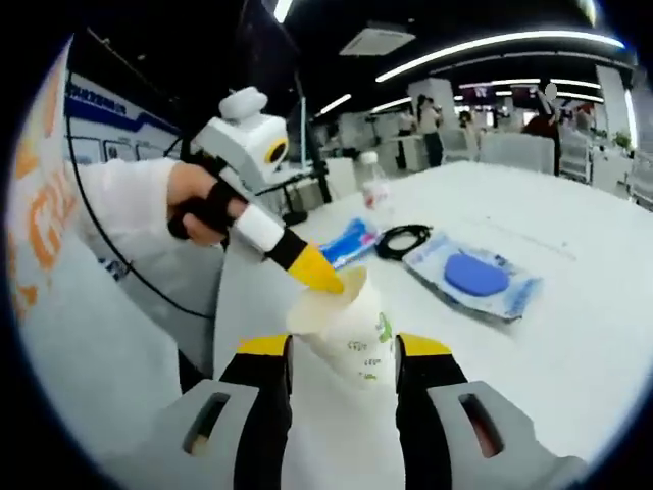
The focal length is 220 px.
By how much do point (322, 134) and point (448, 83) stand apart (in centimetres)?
315.4

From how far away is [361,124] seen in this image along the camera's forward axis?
174.43 inches

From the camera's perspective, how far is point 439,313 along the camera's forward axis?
238mm

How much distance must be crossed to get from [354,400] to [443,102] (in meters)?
4.803

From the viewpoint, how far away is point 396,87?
3.738 m

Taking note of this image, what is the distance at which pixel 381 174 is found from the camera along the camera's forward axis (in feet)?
1.385

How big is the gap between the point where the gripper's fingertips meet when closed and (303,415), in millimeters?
135

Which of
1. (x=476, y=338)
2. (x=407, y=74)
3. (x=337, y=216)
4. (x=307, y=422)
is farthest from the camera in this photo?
(x=407, y=74)

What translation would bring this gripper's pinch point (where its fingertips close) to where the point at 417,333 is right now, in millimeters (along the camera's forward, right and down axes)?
(96, 83, 54)

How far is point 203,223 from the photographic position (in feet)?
0.513

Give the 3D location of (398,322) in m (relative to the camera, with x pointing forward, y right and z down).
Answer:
(0.248, 0.076, 0.103)

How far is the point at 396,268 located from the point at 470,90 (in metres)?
3.818

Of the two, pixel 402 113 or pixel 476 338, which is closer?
pixel 476 338

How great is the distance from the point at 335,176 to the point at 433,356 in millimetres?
2191

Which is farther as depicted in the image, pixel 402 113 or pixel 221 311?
pixel 402 113

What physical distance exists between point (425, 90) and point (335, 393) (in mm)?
5017

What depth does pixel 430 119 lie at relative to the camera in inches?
117.91

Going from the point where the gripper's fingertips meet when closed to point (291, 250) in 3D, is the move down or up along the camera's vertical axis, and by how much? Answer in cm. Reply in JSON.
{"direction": "up", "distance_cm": 4.8}

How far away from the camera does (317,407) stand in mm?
169

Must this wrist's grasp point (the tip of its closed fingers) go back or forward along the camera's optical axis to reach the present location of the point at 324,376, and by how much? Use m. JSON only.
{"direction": "forward", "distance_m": 0.077}

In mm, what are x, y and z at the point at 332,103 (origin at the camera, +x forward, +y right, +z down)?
(4383, -122, -3212)

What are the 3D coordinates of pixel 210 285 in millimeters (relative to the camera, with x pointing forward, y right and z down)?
(448, -305, 110)

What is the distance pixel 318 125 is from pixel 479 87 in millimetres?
3670

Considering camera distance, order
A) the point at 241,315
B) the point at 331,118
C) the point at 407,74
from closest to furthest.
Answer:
1. the point at 241,315
2. the point at 407,74
3. the point at 331,118

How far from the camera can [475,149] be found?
2.122 metres

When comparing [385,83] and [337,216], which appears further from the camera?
[385,83]

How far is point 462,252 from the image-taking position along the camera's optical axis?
312mm
